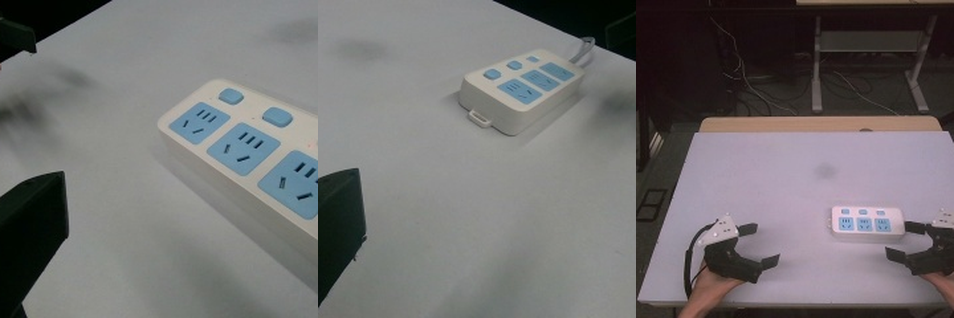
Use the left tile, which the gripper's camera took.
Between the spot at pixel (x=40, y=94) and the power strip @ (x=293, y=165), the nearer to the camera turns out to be the power strip @ (x=293, y=165).
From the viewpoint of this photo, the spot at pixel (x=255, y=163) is 17 centimeters away.
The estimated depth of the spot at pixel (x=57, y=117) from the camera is 34 centimeters.
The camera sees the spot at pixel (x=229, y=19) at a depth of 36 centimeters.
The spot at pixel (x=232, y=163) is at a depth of 17 centimeters.
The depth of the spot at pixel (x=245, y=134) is 18 centimeters.
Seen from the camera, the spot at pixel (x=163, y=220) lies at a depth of 20 centimeters.
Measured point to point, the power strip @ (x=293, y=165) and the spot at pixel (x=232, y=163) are 3 centimeters apart.
